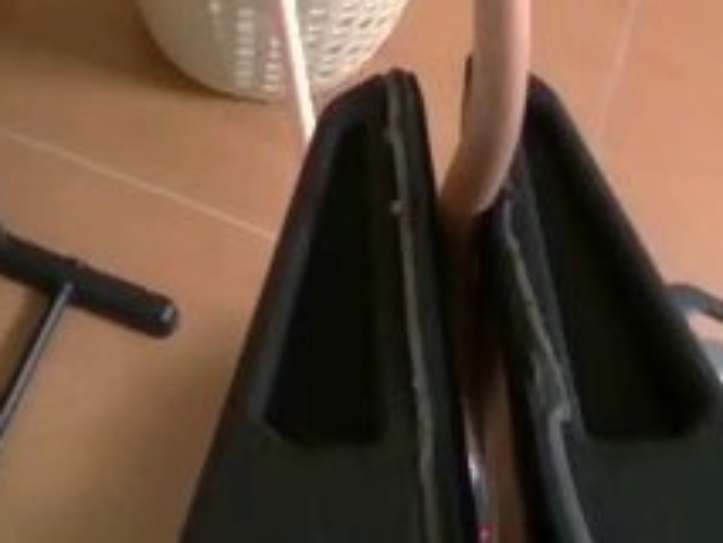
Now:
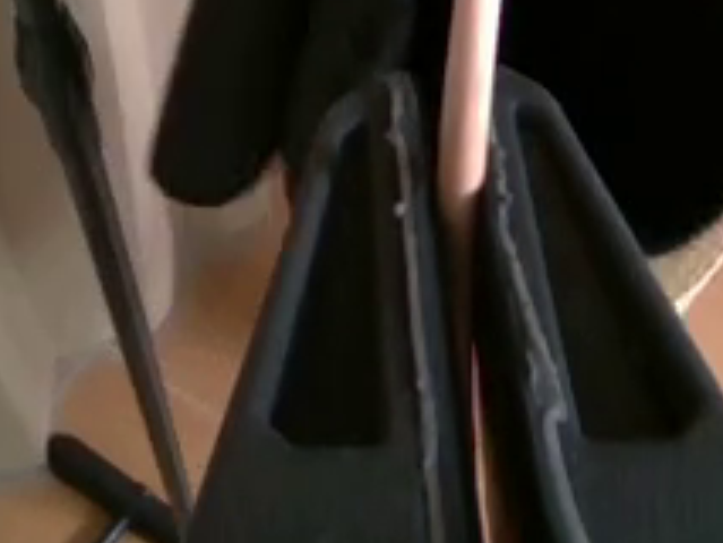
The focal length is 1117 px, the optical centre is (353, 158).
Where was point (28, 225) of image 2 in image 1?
out of view
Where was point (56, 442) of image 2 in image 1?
out of view
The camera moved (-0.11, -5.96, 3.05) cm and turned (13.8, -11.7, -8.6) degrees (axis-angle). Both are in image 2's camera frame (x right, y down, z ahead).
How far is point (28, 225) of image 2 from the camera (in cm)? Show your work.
Same point in image 1: out of view, so can't triangulate
Estimated depth ~ 102.0 cm
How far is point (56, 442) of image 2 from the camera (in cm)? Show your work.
Same point in image 1: out of view, so can't triangulate
Estimated depth ~ 123.5 cm
